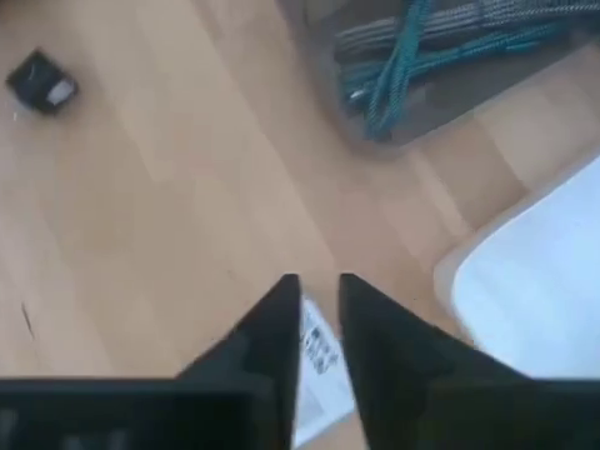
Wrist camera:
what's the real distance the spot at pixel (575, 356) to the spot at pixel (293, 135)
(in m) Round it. Roughly 0.25 m.
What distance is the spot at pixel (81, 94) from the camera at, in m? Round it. It's roughly 0.32 m from the lens.
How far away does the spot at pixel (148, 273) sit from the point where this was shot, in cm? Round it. Roughly 31 cm.
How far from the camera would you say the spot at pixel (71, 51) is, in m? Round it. Close to 0.32 m.
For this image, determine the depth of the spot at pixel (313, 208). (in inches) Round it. Estimated at 12 in.
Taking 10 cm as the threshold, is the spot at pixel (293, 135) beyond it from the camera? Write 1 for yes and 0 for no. 1
